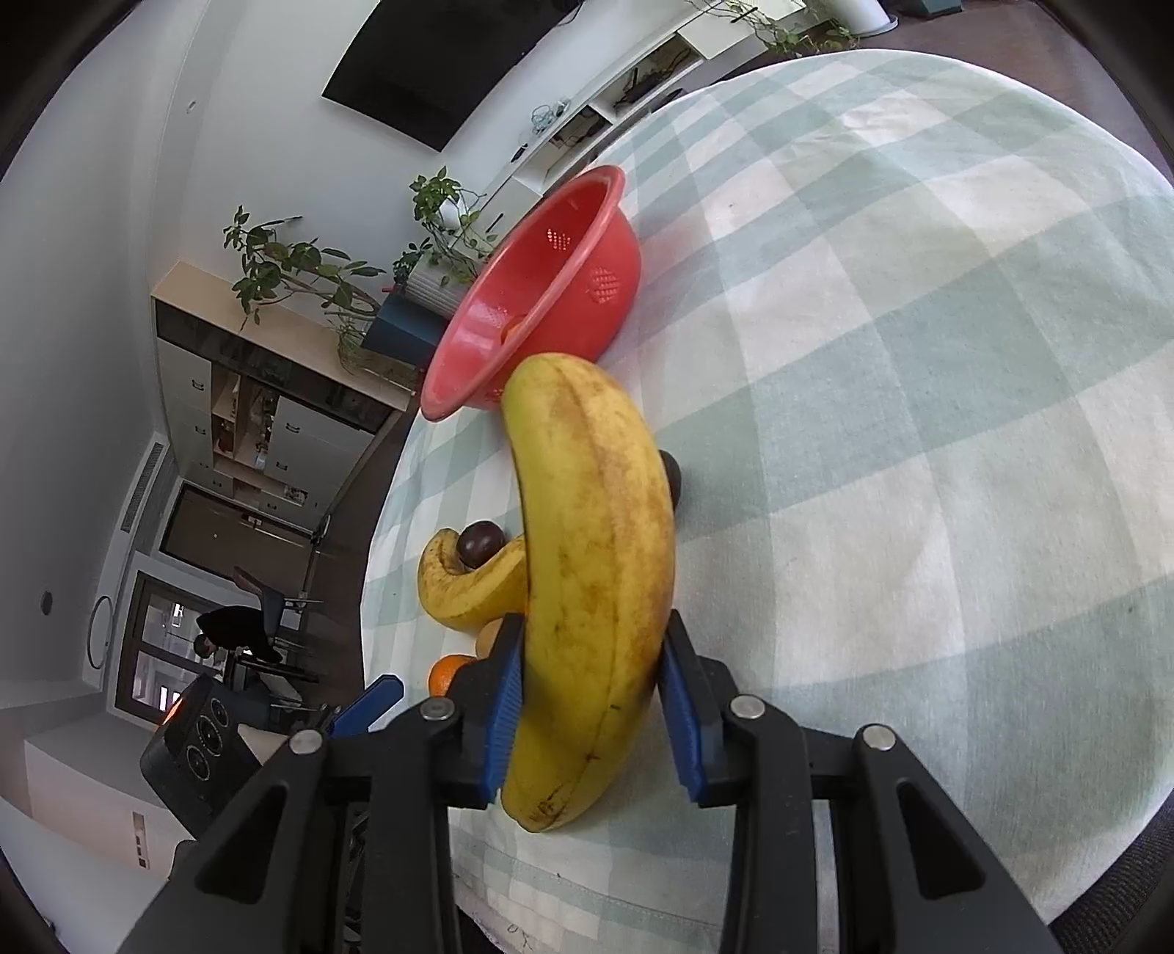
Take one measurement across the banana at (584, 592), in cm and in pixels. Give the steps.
Real size ≈ 3.1 cm
Edge pixels: (529, 592), (672, 592)
Apparent size = 672 - 529 = 143 px
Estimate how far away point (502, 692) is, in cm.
8.4
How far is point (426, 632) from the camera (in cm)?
29.1
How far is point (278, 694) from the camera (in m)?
2.752
